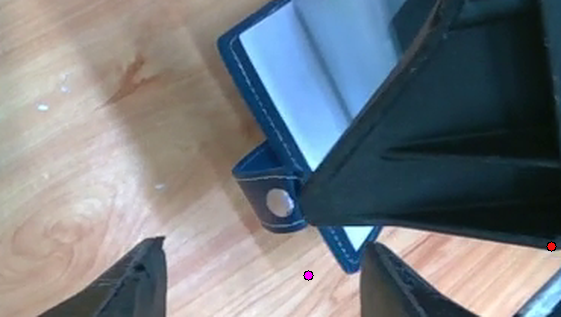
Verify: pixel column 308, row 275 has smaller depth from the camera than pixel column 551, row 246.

No

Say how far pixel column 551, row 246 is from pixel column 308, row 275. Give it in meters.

0.14 m

